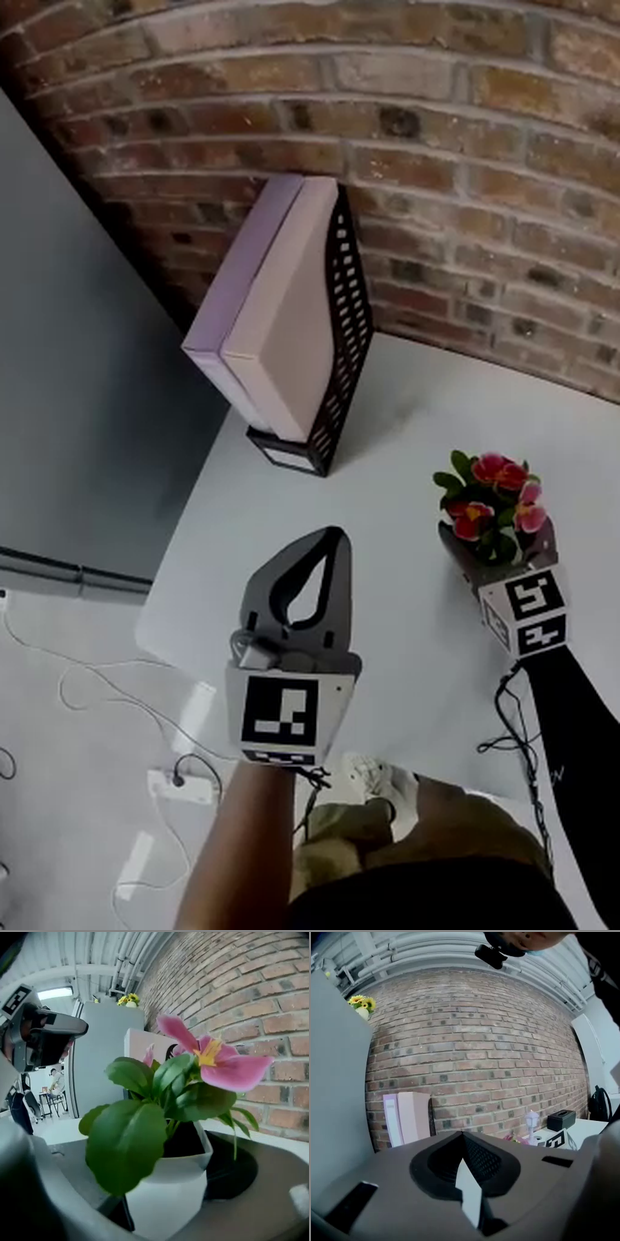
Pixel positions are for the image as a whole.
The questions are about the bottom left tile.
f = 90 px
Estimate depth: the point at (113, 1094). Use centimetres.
59.5

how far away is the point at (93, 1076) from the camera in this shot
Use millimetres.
538

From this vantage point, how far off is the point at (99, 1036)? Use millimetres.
531

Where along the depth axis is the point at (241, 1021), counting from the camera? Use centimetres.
15.6

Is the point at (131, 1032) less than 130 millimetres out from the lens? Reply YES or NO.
NO

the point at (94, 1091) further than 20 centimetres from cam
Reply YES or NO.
YES

